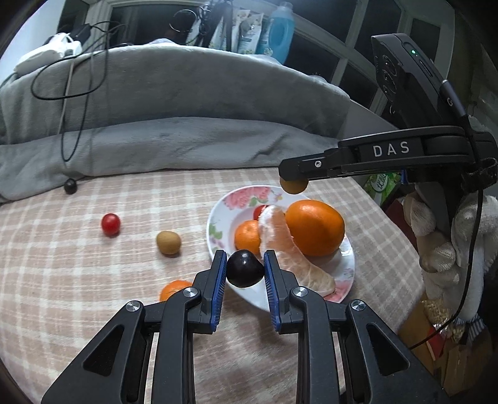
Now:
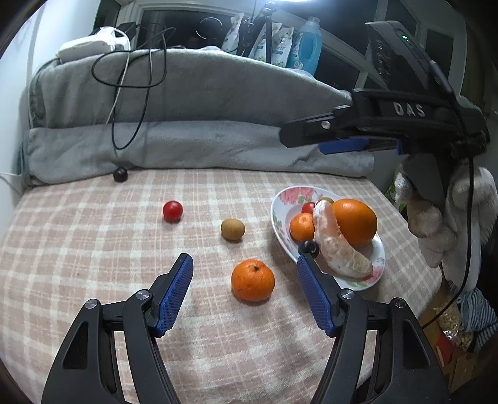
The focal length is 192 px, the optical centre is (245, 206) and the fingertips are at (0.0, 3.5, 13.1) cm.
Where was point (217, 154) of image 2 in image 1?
[163, 155]
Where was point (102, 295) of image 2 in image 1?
[51, 313]
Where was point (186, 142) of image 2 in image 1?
[129, 146]
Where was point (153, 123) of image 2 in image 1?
[98, 129]
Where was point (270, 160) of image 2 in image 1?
[224, 157]
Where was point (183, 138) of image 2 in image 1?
[126, 142]
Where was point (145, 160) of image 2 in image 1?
[93, 169]
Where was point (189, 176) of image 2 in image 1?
[135, 182]
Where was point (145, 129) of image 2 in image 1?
[90, 136]
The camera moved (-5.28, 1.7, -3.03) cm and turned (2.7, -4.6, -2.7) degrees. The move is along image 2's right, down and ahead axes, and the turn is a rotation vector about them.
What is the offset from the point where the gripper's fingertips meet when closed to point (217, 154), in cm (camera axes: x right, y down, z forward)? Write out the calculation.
Match in image 1: (163, 155)
Lens distortion: too large to triangulate
Depth ≈ 31.1 cm
Right of the camera ≈ -4.8 cm
Down from the camera ≈ -8.7 cm
From the fingertips = (right, down, depth) − fingertips = (-4.8, -8.7, 31.1) − (0.0, 3.5, 13.1) = (-4.8, -12.2, 18.0) cm
Is that point where the fingertips would close? no
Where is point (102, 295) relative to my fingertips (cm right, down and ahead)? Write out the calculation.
Match in image 1: (51, 313)
Lens distortion: too large to triangulate
Depth ≈ 12.9 cm
Right of the camera ≈ -13.5 cm
Down from the camera ≈ 8.4 cm
From the fingertips = (right, down, depth) − fingertips = (-13.5, 8.4, 12.9) − (0.0, 3.5, 13.1) = (-13.5, 4.9, -0.2) cm
Is that point where the fingertips would close? no
